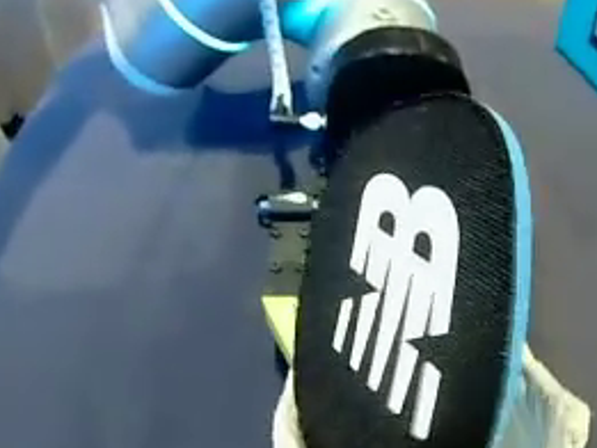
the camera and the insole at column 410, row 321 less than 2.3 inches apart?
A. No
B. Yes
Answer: A
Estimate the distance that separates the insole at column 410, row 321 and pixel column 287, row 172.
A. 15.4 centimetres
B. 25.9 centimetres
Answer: B
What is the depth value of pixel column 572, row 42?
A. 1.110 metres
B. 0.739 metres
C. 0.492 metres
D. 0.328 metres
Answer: C
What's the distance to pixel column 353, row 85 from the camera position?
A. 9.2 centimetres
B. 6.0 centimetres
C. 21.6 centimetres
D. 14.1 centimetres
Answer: C
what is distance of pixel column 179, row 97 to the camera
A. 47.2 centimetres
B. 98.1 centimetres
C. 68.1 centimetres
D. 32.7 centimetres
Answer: A
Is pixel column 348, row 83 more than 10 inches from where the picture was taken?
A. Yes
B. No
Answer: B
